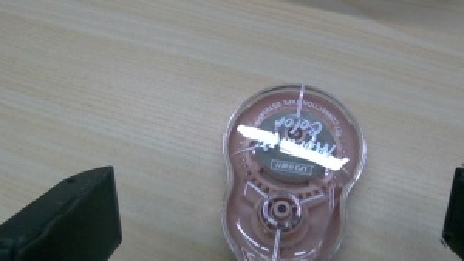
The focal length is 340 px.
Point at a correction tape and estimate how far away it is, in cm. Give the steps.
Pixel: (294, 145)
Opposite edges: (225, 194), (344, 230)
Size in the image = √((344 − 225)² + (230 − 194)²) = 124 px
Physical size ≈ 4.1 cm
Distance = focal length × physical size / size in the image = 340 × 4.1 / 124 = 11.2 cm
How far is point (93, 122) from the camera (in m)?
0.145
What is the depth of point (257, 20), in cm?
17.5
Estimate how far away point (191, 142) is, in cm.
13.9
